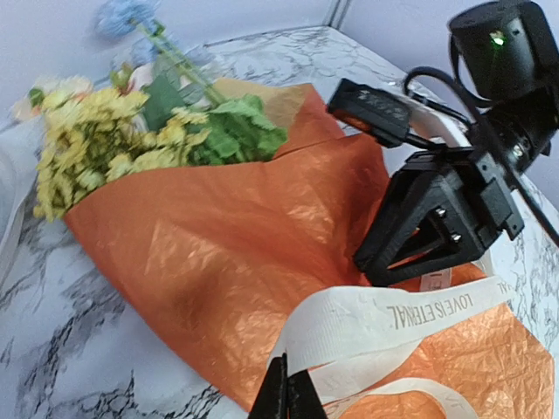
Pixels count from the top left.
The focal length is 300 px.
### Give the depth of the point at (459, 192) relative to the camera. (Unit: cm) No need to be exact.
15 cm, roughly.

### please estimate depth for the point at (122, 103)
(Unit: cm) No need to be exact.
I'd say 15 cm.

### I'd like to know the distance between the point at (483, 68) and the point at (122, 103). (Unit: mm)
roughly 228 mm

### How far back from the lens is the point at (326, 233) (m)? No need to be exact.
I'd estimate 0.21 m.

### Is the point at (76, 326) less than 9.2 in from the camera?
Yep.

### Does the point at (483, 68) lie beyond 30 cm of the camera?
Nope.

